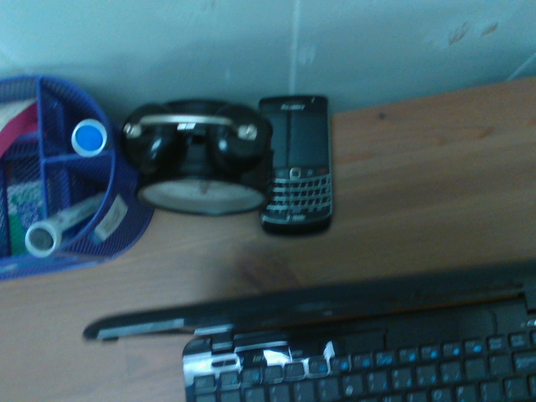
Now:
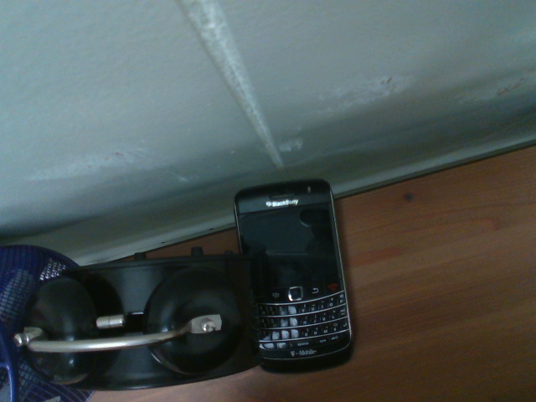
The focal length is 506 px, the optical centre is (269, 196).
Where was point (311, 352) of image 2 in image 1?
[301, 217]
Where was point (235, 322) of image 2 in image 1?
[262, 144]
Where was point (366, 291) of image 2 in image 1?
[346, 180]
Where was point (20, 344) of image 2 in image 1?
[126, 130]
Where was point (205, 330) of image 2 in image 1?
[246, 137]
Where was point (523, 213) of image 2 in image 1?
[463, 135]
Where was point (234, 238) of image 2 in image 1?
hidden
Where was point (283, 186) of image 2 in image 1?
[293, 97]
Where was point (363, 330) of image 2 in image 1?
[341, 208]
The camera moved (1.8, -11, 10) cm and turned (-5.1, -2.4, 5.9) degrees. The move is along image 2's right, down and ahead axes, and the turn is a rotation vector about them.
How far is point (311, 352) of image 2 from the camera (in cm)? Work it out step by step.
Same point in image 1: (301, 217)
Lens distortion: small
Without the rotation = (301, 217) rotated by (5.1, 2.4, -5.9) degrees = (322, 167)
Parallax in y = 167 − 352 = -185 px
Pixels from centre = 167 − 196 = -29 px
Depth = (focal length × move down − pixels from centre × move ahead) ÷ parallax = (506 × (-11) − (-29) × 10) ÷ (-185) = (-5566 − (-290)) ÷ (-185) = -5276 ÷ (-185) = 28.5 cm
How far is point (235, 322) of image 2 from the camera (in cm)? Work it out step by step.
Same point in image 1: (262, 144)
Lens distortion: small
Without the rotation = (262, 144) rotated by (5.1, 2.4, -5.9) degrees = (276, 98)
Parallax in y = 98 − 322 = -224 px
Pixels from centre = 98 − 196 = -98 px
Depth = (focal length × move down − pixels from centre × move ahead) ÷ parallax = (506 × (-11) − (-98) × 10) ÷ (-224) = (-5566 − (-980)) ÷ (-224) = -4586 ÷ (-224) = 20.5 cm
